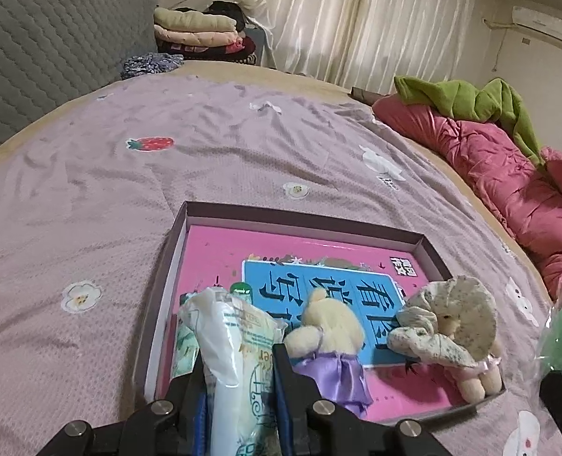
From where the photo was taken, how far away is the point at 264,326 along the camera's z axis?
0.351 feet

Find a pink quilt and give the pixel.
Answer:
(528, 194)

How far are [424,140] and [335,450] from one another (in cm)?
108.8

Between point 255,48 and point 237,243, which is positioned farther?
point 255,48

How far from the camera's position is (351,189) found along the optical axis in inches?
16.99

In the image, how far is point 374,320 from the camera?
252mm

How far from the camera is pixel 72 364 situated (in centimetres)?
14.9

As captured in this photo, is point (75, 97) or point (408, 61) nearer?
point (75, 97)

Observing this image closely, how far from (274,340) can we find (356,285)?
0.20 meters

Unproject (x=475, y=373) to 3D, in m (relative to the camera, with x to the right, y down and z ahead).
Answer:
(0.177, 0.115, 0.185)

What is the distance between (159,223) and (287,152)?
0.27m

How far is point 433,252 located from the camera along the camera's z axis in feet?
1.08

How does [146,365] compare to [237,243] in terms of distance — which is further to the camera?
[237,243]

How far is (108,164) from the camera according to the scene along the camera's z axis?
0.35 meters

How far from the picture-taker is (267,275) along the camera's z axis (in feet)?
0.88

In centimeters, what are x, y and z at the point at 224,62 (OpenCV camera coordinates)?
(-28.6, -96.5, 143.6)

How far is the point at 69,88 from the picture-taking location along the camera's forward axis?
2.007 feet

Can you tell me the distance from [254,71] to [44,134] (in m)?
1.15

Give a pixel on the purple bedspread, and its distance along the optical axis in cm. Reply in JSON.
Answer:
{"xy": [60, 213], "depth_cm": 25.8}

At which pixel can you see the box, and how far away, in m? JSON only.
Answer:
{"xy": [430, 250], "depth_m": 0.337}
